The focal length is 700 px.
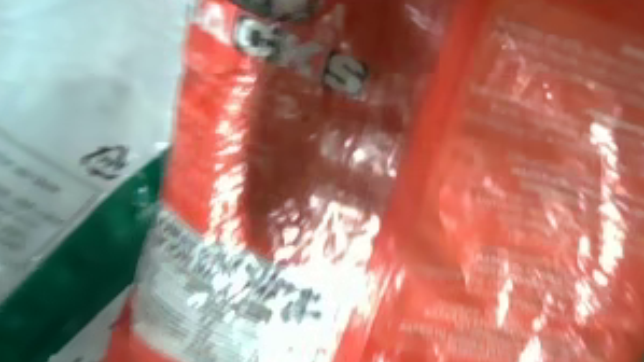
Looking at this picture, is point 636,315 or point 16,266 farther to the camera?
point 16,266

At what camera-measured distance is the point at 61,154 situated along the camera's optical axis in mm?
144

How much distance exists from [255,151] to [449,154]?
3.1 cm

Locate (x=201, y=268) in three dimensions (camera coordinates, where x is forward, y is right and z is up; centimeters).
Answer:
(12.8, -2.0, -1.5)

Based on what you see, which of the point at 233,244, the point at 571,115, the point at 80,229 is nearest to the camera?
the point at 571,115

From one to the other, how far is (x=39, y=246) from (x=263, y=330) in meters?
0.054

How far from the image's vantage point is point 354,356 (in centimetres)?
12.6

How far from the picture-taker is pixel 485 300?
0.382 ft

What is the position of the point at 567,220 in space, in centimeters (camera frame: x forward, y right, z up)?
(10.7, 3.9, -0.6)

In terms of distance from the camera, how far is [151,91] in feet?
0.453

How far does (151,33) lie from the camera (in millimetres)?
133

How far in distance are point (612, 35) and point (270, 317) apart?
7.5 cm

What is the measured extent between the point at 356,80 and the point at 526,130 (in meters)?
0.027

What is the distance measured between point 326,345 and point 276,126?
1.61 inches

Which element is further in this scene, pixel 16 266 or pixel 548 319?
pixel 16 266

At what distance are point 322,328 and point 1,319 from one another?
2.96 inches

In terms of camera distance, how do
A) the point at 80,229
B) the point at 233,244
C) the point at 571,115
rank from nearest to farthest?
the point at 571,115
the point at 233,244
the point at 80,229

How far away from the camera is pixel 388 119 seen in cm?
11.0

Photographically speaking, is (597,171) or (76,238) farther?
(76,238)

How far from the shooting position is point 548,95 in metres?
0.101

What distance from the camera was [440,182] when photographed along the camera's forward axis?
0.110 meters

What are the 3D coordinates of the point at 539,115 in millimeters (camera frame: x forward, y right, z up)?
(102, 33, 10)

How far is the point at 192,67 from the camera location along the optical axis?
115mm
